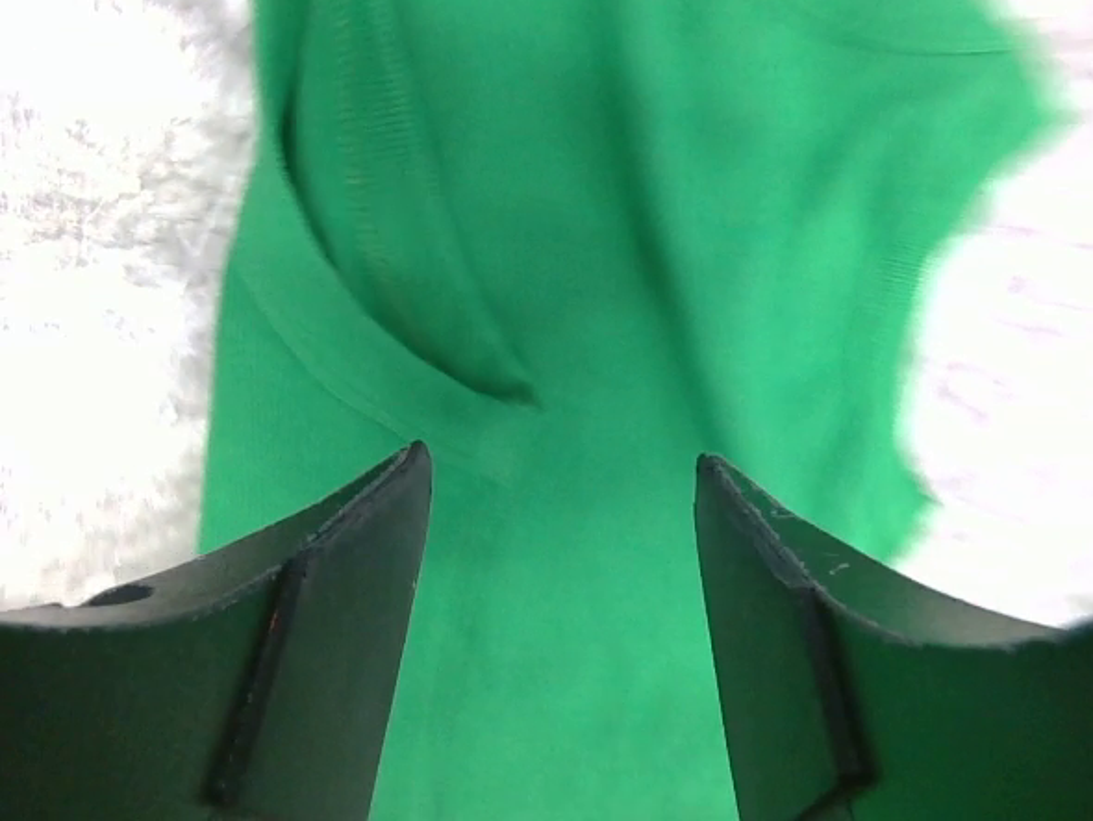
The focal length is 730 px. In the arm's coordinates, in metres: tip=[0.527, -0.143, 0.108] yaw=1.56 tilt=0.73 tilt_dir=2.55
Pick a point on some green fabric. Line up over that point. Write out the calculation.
Green fabric: pixel (599, 208)
Where the gripper would land: (453, 367)
Error right in the image ≈ 0.045 m
Error up in the image ≈ 0.046 m
Image right, in the arm's axes = (cos(yaw), sin(yaw)) = (cos(1.56), sin(1.56)) = (0.011, 1.000)
Image up, in the arm's axes = (-sin(yaw), cos(yaw)) = (-1.000, 0.011)
Move = error right · image right + error up · image up = 0.045 · (0.011, 1.000) + 0.046 · (-1.000, 0.011) = (-0.046, 0.046) m
New position = tip + move = (0.527, -0.143) + (-0.046, 0.046) = (0.481, -0.097) m
Length of the move = √((-0.046)² + 0.046²) = 0.065 m
Lined up before moving (within 0.02 m)? 0.065 ≥ 0.02, so no
